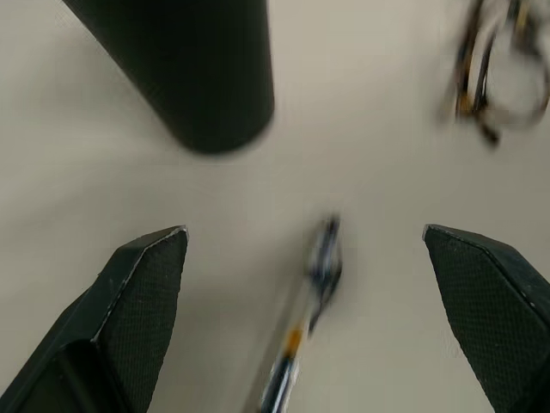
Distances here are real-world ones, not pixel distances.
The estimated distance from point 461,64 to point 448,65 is 8 mm.
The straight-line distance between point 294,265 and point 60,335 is 106 mm.
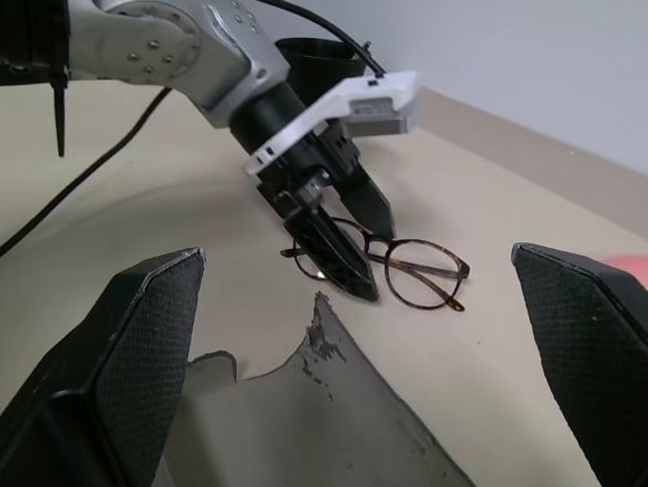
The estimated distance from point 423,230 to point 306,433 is 215 mm.
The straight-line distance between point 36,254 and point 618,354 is 321 mm.
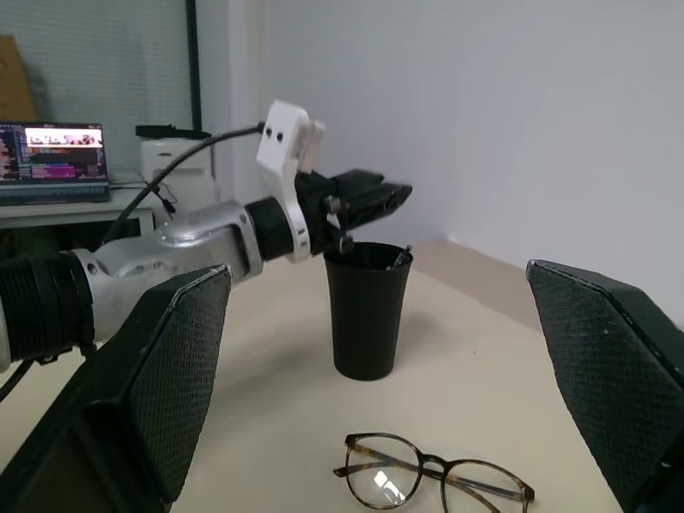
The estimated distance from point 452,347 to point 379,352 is 111 mm.
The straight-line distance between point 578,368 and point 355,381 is 344 mm.
